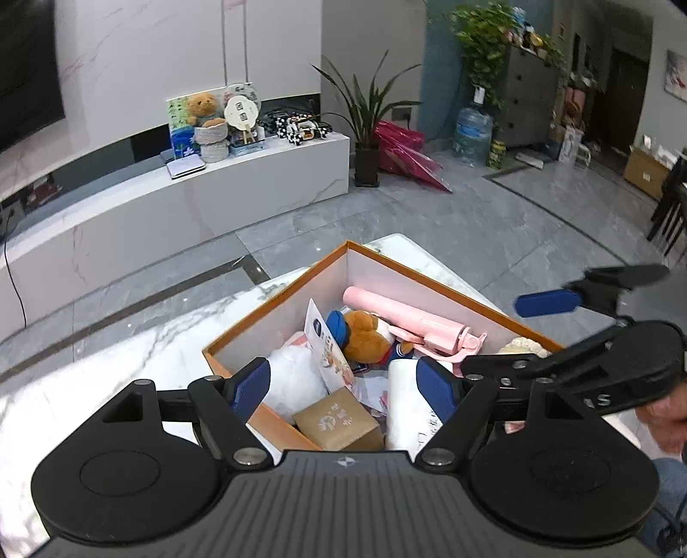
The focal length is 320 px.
The distance from the camera to the spot at (x=530, y=504) is 0.040 m.
distance from the spot at (x=365, y=24) to the spot at (x=230, y=175) is roughly 1.049 m
From the spot at (x=437, y=314) to the spot at (x=269, y=110) it is 1.388 m.
The depth of the spot at (x=269, y=110) is 1.310 m.
Given the spot at (x=437, y=314) and the spot at (x=392, y=31), the farther one from the lens is the spot at (x=392, y=31).
Seen from the camera, the spot at (x=484, y=257) lies at a depth of 1.191 m.
The spot at (x=530, y=504) and the spot at (x=484, y=257) are 1.277 m apart.
